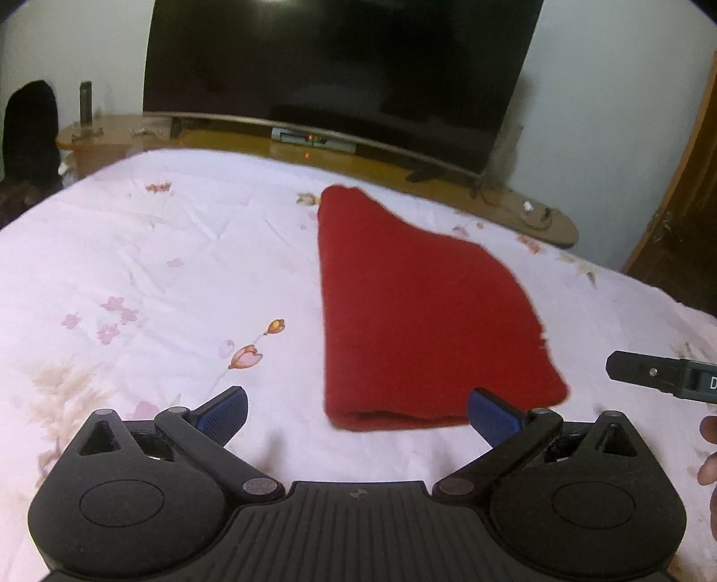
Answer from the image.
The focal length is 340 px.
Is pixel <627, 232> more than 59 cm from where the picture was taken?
Yep.

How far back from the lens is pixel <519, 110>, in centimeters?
98.2 cm.

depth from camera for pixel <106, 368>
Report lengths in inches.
7.6 in.

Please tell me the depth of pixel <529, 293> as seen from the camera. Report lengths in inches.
17.1 in.

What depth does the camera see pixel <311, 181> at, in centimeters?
51.6 cm.

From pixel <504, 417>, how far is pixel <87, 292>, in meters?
0.330 m.

